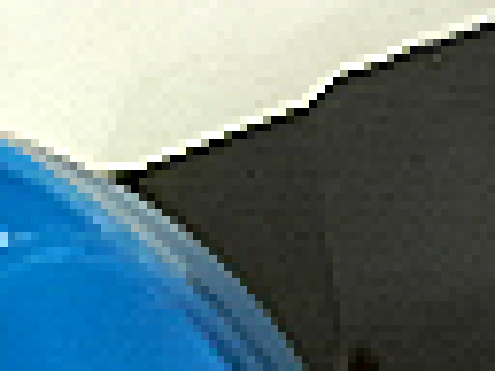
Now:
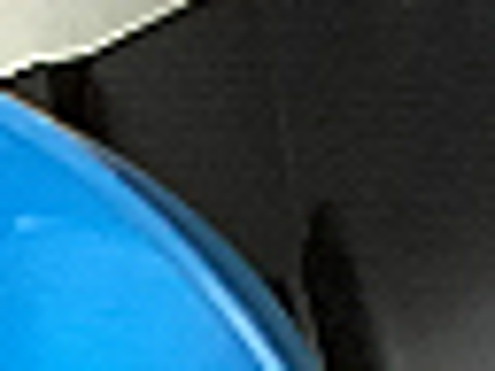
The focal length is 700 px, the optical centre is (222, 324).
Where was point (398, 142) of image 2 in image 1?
[441, 289]
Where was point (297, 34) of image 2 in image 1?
[347, 176]
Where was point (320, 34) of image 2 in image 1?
[370, 178]
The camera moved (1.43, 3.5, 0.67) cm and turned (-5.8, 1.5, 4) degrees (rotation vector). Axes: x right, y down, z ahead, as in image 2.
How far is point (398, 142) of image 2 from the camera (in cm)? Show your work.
Match in image 1: (441, 289)
Lens distortion: small
With the camera's turn undone = (441, 289) rotated by (5.8, -1.5, -4) degrees = (418, 203)
Disparity in y = 203 - 142 = 61 px
Pixels from centre = 203 - 324 = -121 px
Depth = (focal length * move down - pixels from centre * move ahead) / disparity = (700 * 3.5 - (-121) * 0.67) / 61 = (2450 - (-81.07)) / 61 = 2531.07 / 61 = 41.5 cm
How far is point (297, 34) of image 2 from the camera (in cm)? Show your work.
Match in image 1: (347, 176)
Lens distortion: small
With the camera's turn undone = (347, 176) rotated by (5.8, -1.5, -4) degrees = (318, 93)
Disparity in y = 93 - 34 = 59 px
Pixels from centre = 93 - 324 = -231 px
Depth = (focal length * move down - pixels from centre * move ahead) / disparity = (700 * 3.5 - (-231) * 0.67) / 59 = (2450 - (-154.77)) / 59 = 2604.77 / 59 = 44.1 cm
